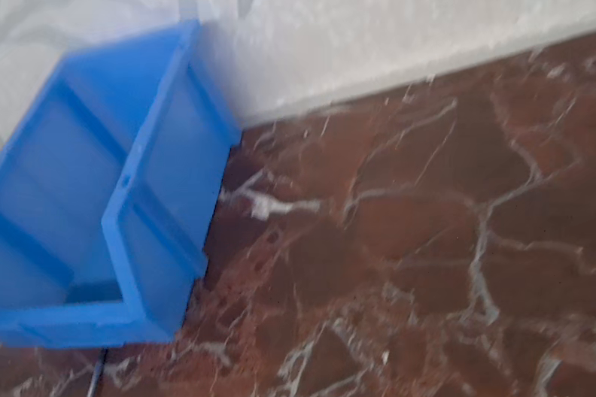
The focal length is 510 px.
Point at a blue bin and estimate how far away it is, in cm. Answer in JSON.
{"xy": [79, 231], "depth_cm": 46.6}
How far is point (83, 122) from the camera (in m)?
0.492
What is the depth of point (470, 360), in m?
0.304
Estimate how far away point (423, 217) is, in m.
0.377
